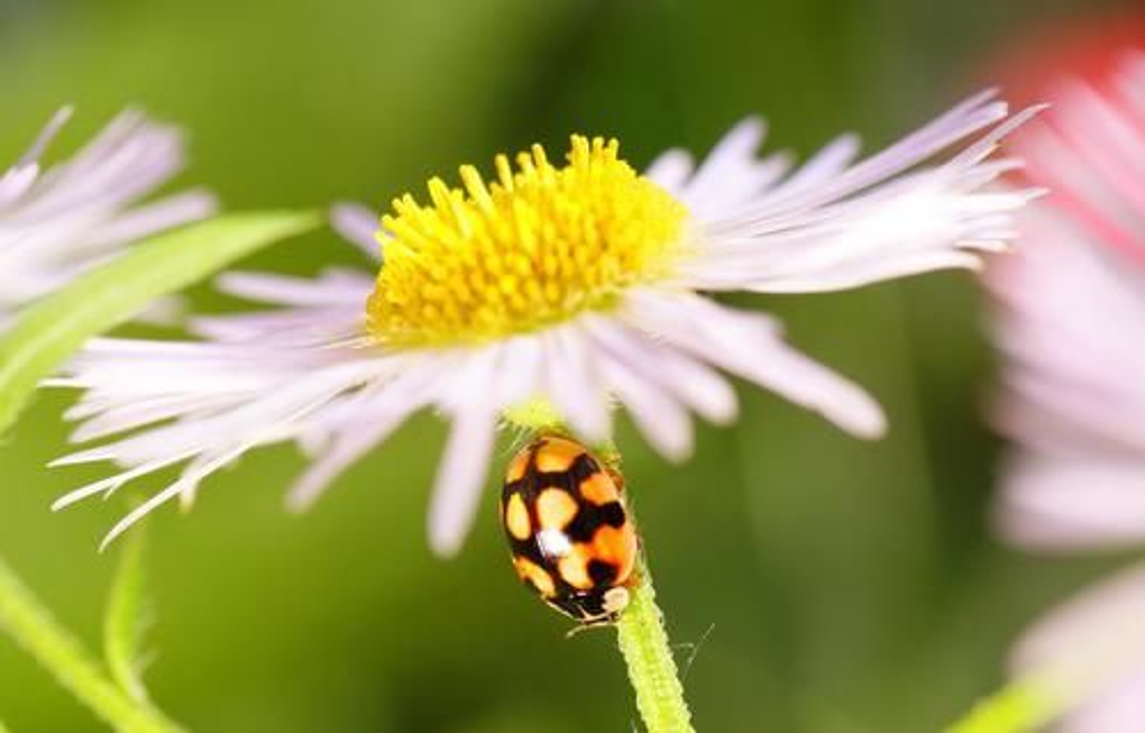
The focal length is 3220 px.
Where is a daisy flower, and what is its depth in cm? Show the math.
Location: (550, 308)
Edge pixels: (76, 431), (1024, 198)
Size in pixels = √((1024 - 76)² + (431 - 198)²) = 976 px
True size ≈ 2.5 cm
Distance = focal length · true size / size in pixels = 3220 · 2.5 / 976 = 8.2 cm
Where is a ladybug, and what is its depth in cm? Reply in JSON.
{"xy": [569, 530], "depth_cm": 7.7}
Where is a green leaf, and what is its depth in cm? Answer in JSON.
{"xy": [127, 619], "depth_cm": 7.5}
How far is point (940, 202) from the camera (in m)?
0.07
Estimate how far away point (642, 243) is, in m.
0.09
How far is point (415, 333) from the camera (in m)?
0.09
